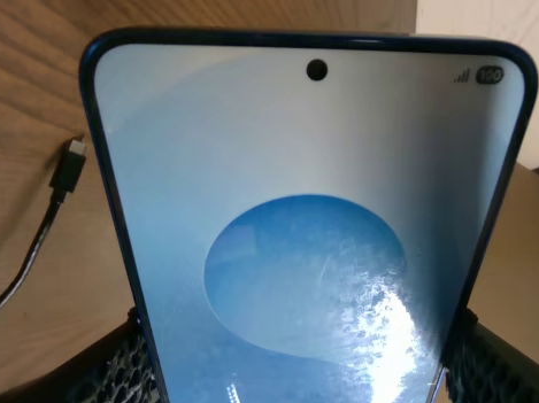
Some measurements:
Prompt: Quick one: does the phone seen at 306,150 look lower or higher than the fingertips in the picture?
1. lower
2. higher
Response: 2

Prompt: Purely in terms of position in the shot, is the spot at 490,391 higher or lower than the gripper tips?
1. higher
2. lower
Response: 2

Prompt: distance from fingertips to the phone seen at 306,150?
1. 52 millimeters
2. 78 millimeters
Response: 1

